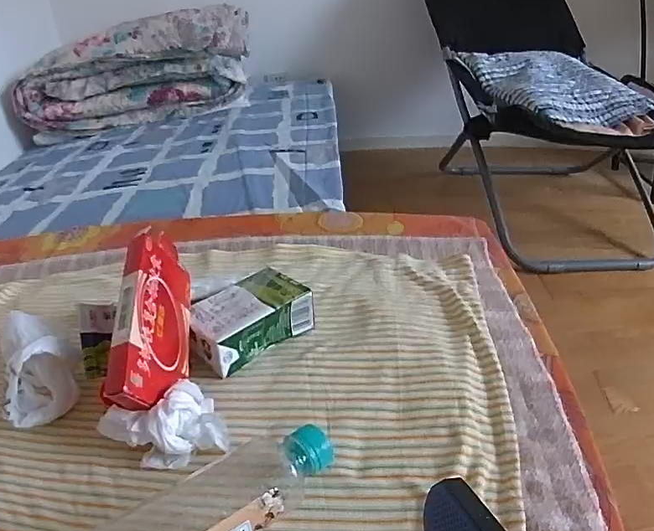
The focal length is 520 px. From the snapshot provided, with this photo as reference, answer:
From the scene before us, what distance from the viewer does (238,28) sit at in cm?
140.9

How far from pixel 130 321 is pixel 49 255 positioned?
42.0 centimetres

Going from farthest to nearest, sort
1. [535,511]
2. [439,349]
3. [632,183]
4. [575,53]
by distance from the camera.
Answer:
[632,183], [575,53], [439,349], [535,511]

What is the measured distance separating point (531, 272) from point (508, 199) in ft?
1.358

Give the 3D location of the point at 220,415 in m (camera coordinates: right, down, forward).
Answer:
(-0.080, 0.116, 0.381)

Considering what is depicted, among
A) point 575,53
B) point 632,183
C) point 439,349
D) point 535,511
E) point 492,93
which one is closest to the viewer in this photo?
point 535,511

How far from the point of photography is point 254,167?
0.963m

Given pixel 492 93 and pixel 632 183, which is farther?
pixel 632 183

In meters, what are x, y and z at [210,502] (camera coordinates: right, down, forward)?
(-0.073, 0.156, 0.309)

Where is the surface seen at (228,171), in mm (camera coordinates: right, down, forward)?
(-181, -180, 956)

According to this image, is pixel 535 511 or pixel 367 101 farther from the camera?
pixel 367 101

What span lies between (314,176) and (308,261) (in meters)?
0.354

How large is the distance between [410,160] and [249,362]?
4.993ft

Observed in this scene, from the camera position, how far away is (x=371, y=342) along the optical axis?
45.3cm

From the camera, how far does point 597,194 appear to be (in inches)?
61.18

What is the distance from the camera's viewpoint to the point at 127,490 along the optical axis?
31.7 cm

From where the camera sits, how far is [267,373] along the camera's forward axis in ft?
1.382

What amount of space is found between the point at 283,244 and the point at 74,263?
10.54 inches

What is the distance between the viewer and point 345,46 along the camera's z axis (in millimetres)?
1778

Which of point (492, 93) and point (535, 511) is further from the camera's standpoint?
point (492, 93)

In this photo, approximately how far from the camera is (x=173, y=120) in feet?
4.674

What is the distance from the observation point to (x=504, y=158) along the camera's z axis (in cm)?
182.5

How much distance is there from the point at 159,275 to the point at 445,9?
1.450 metres
